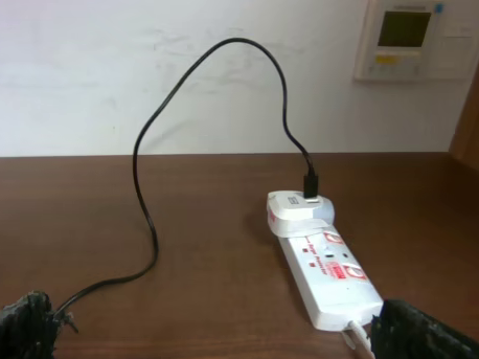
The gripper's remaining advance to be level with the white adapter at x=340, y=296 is 159 mm.
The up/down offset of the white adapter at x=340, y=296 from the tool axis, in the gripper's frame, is 139 mm down.
